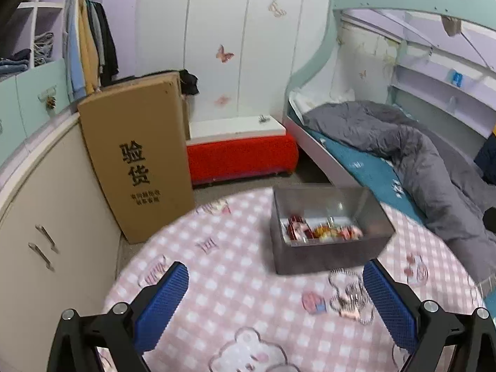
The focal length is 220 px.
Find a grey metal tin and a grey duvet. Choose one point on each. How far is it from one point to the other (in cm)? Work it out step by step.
Grey metal tin: at (330, 254), depth ≈ 23.8 cm
Grey duvet: at (431, 174), depth ≈ 76.1 cm
Difference across the image ≈ 64.1 cm
Depth difference = 76.1 - 23.8 = 52.3 cm
Straight-line distance = √(difference across the image² + depth difference²) = √(64.1² + 52.3²) = 82.7 cm
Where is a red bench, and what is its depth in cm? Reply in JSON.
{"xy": [239, 153], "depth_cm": 135.8}
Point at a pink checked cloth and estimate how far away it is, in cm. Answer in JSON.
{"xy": [239, 300], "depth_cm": 22.7}
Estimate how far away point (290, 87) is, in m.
1.509
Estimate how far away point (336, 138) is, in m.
1.252
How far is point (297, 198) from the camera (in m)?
0.298
